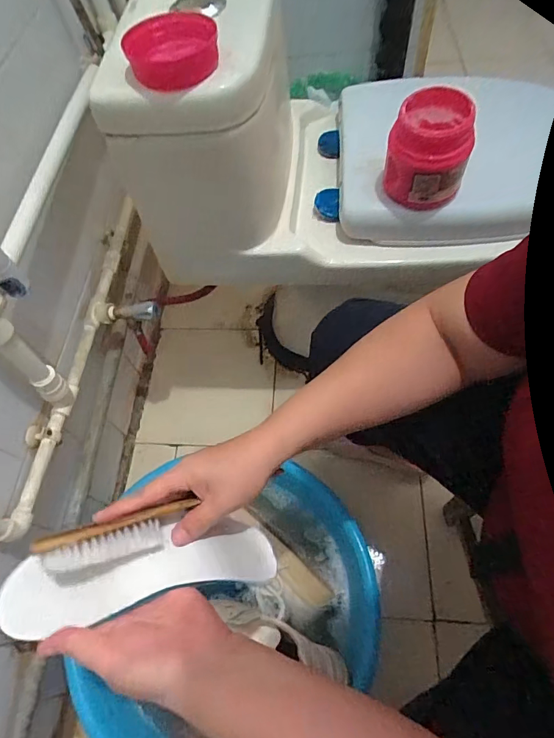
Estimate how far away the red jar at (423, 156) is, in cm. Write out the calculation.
Edges: (450, 86), (407, 208)
True span ≈ 16.3 cm
Span in the image = √((450 − 407)² + (208 − 86)²) = 129 px
Focal length ≈ 430 px
Depth = focal length × true span / span in the image = 430 × 16.3 / 129 = 54.3 cm
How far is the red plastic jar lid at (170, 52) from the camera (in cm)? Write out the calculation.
Edges: (121, 49), (218, 49)
True span ≈ 9.9 cm
Span in the image = 218 − 121 = 97 px
Depth = focal length × true span / span in the image = 430 × 9.9 / 97 = 43.9 cm
